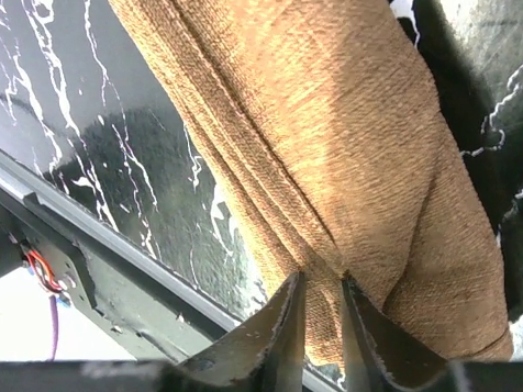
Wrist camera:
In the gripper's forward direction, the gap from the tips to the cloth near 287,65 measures 0.6 inches.
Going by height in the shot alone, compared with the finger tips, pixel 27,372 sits lower.
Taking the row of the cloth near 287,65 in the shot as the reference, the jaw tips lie below it.
